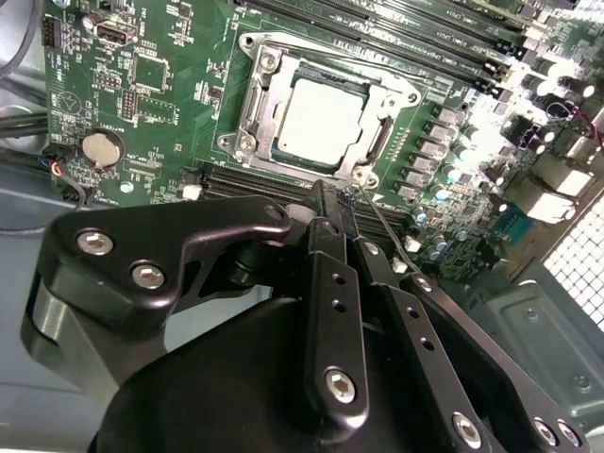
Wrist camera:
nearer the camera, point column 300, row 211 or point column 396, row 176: point column 300, row 211
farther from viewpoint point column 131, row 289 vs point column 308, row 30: point column 308, row 30
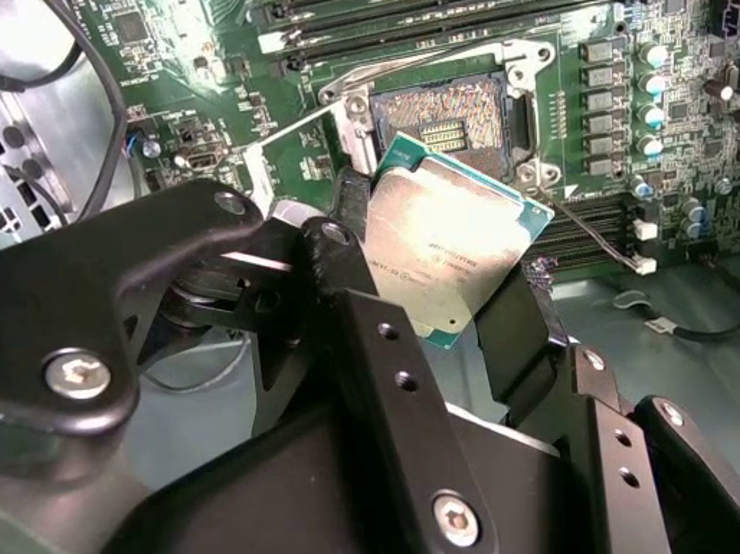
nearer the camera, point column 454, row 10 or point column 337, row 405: point column 337, row 405
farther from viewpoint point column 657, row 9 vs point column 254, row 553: point column 657, row 9
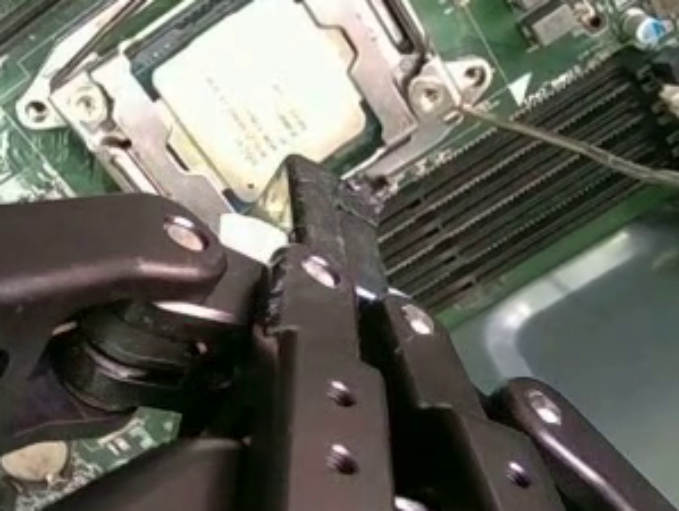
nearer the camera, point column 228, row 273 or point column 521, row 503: point column 521, row 503
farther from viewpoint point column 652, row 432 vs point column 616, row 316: point column 616, row 316
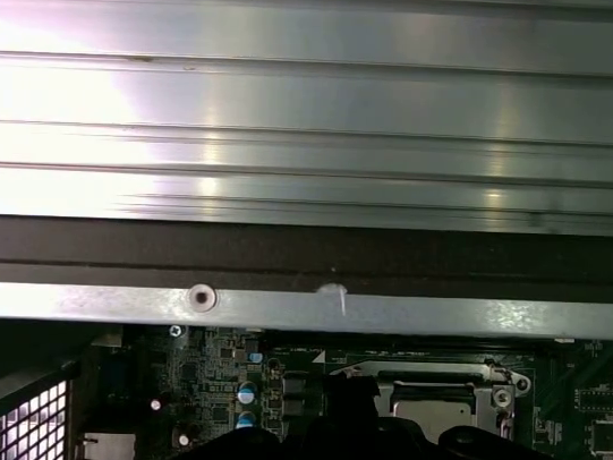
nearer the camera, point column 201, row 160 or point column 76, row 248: point column 76, row 248
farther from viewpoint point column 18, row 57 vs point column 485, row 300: point column 18, row 57
